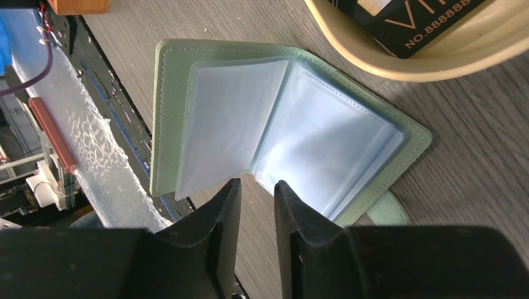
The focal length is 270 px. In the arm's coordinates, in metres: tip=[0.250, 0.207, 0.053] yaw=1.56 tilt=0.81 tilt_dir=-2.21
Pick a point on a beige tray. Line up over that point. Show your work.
Beige tray: at (487, 38)
Where the gripper would land: (292, 163)
Offset right in the image ≈ 0.079 m
Offset up in the image ≈ 0.077 m
Image right, in the arm's axes = (cos(yaw), sin(yaw)) = (cos(1.56), sin(1.56)) = (0.011, 1.000)
Image up, in the arm's axes = (-sin(yaw), cos(yaw)) = (-1.000, 0.011)
Move = offset right × image right + offset up × image up = 0.079 × (0.011, 1.000) + 0.077 × (-1.000, 0.011) = (-0.076, 0.080) m
Target = tip + move = (0.250, 0.207) + (-0.076, 0.080) = (0.174, 0.287) m
Length of the move = √((-0.076)² + 0.080²) = 0.110 m
Lined up before moving (within 0.02 m)? 0.110 ≥ 0.02, so no
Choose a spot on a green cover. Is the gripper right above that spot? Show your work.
Green cover: at (179, 52)
Where the gripper would land: (292, 163)
Offset right in the image ≈ -0.016 m
Offset up in the image ≈ 0.071 m
Image right, in the arm's axes = (cos(yaw), sin(yaw)) = (cos(1.56), sin(1.56)) = (0.011, 1.000)
Image up, in the arm's axes = (-sin(yaw), cos(yaw)) = (-1.000, 0.011)
Move = offset right × image right + offset up × image up = -0.016 × (0.011, 1.000) + 0.071 × (-1.000, 0.011) = (-0.071, -0.015) m
Target = tip + move = (0.250, 0.207) + (-0.071, -0.015) = (0.179, 0.192) m
Length of the move = √((-0.071)² + (-0.015)²) = 0.073 m
Lined up (within 0.02 m)? 0.073 ≥ 0.02, so no
